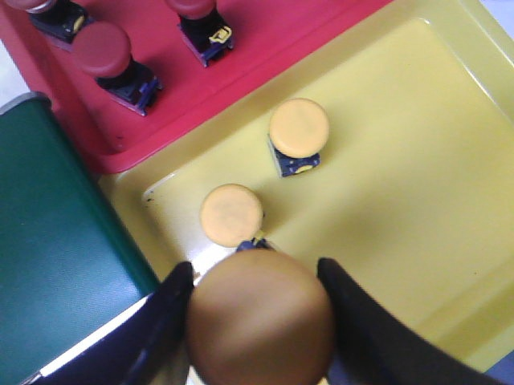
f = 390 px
**If the robot turns its camera a little to the right, does the red mushroom-head button seen at (100, 51) move toward the middle of the view?**
no

**Facing the lens head-on, would the red mushroom-head button seen at (100, 51) be off to your left or right?**
right

**Rotate this image 180 degrees: would the red mushroom-head button seen at (100, 51) then appear lower than the yellow button seen at (299, 123)?**
yes

